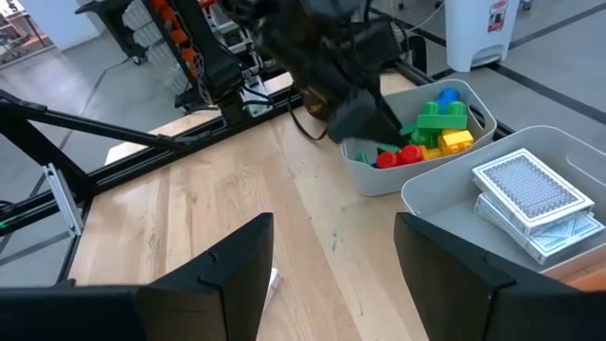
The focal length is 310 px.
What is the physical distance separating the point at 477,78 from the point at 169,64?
245.4cm

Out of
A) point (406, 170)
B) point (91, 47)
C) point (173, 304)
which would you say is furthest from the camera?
point (91, 47)

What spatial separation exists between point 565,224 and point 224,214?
0.449m

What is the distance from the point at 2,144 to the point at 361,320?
15.037 feet

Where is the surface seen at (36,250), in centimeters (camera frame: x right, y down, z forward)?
(-179.4, 51.7, 203.5)

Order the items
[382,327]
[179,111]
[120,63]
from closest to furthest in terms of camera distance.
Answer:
[382,327]
[179,111]
[120,63]

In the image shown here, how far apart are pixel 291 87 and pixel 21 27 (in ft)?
19.369

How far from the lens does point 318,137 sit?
58.6 cm

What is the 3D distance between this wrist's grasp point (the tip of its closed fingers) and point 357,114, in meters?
0.215

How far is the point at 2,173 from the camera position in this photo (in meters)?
2.851

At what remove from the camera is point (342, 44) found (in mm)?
338

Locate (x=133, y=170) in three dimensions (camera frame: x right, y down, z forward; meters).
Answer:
(-0.375, -0.007, 0.669)

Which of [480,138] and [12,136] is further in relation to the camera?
[12,136]

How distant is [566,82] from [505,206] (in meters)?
1.945

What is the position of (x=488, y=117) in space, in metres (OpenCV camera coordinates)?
(0.240, -0.072, 0.397)

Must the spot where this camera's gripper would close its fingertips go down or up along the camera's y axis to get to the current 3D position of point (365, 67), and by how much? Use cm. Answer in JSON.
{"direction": "up", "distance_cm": 13.8}

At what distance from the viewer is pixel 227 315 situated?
0.202 feet

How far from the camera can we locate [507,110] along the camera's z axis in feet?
5.513

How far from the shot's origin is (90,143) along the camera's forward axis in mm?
2801

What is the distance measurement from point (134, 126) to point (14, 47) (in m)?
3.633

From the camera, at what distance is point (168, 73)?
2777 millimetres

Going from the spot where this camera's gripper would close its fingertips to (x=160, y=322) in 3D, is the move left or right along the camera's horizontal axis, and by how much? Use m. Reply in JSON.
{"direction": "left", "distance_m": 0.029}

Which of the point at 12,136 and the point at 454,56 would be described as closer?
the point at 12,136

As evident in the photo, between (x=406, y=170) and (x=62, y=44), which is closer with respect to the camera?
(x=406, y=170)

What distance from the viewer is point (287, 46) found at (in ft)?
1.084

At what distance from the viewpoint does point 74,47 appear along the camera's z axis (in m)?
5.173

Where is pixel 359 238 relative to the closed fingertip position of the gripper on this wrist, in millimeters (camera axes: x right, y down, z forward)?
(63, 68, 302)
